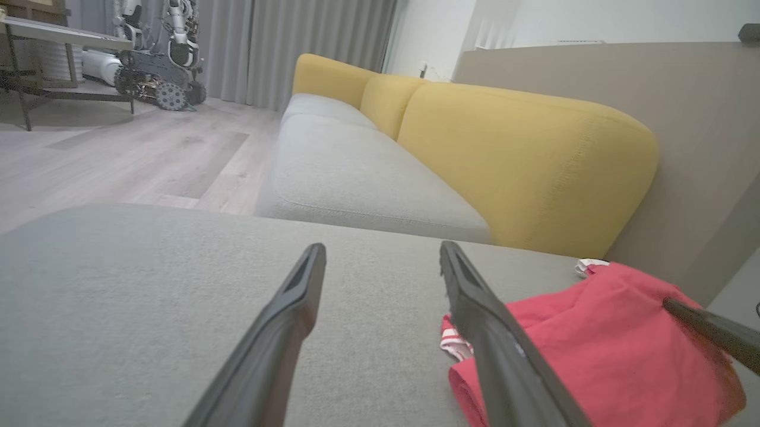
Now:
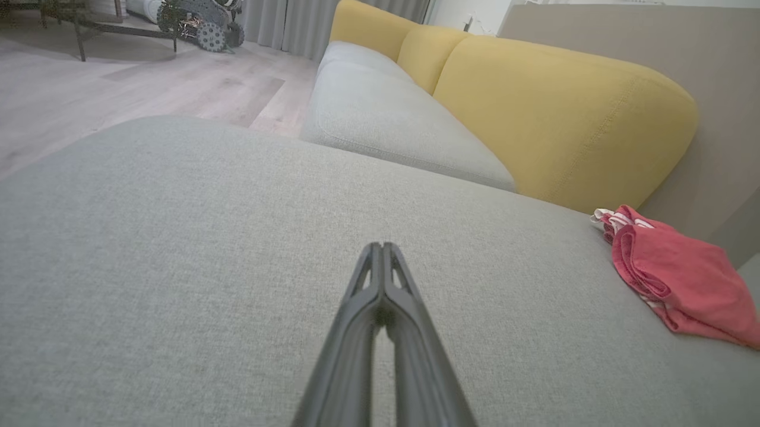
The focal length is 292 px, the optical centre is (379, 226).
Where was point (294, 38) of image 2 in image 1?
[258, 92]
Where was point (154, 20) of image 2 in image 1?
[112, 83]
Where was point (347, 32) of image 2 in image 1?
[309, 84]
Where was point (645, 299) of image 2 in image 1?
hidden
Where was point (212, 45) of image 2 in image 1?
[173, 104]
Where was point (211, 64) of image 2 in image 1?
[171, 124]
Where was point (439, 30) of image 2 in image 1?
[397, 78]
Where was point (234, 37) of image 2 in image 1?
[196, 95]
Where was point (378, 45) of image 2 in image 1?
[340, 95]
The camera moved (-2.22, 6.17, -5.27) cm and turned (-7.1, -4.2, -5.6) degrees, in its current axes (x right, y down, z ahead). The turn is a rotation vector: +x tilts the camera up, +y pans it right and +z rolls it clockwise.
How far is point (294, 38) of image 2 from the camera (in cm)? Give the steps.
Match in image 1: (258, 92)
Lens distortion: small
Without the rotation = (258, 92) rotated by (7.1, 4.2, 5.6) degrees = (291, 39)
Parallax in x = 291 - 294 = -3 px, too small to triangulate
Depth ≈ 312.1 cm
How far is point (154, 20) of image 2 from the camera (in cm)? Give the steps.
Match in image 1: (112, 83)
Lens distortion: too large to triangulate
Depth ≈ 233.5 cm
